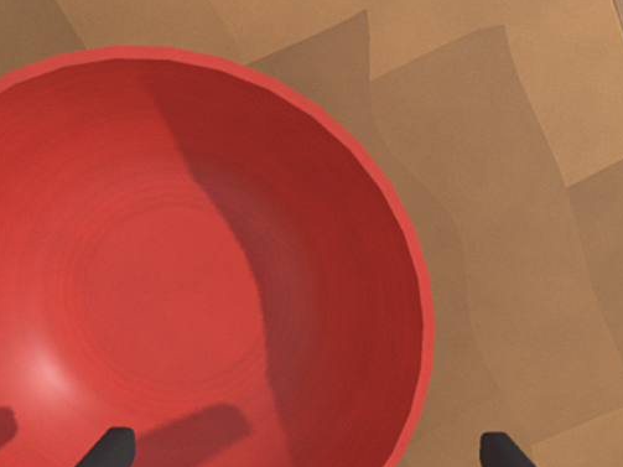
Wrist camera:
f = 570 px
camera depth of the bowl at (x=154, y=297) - 7.5 inches
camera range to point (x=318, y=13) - 7.2 inches
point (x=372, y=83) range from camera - 7.4 inches
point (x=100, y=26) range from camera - 7.1 inches
